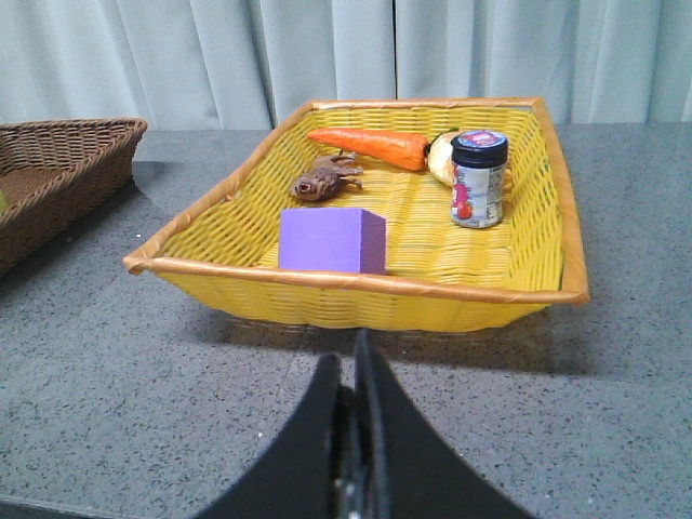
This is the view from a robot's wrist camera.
> So how far away from us is the brown toy at <322, 180> in this picture?
Options: 1074 mm | 548 mm | 142 mm | 279 mm
548 mm
> Tell me the distance from the viewpoint to the yellow basket at <357, 283>.
Options: 316 mm | 174 mm
316 mm
> From this vantage point, how far off is the carrot at <370, 147>?
Options: 302 mm | 602 mm
602 mm
> Estimate depth: the surface at <296, 154>.
Options: 312 mm | 85 mm | 163 mm | 597 mm
597 mm
> What's the depth of the purple block at <330, 241> in this frame?
Options: 347 mm | 111 mm | 163 mm | 237 mm
347 mm
> Camera-to-surface at <82, 80> range?
Options: 869 mm | 439 mm
869 mm
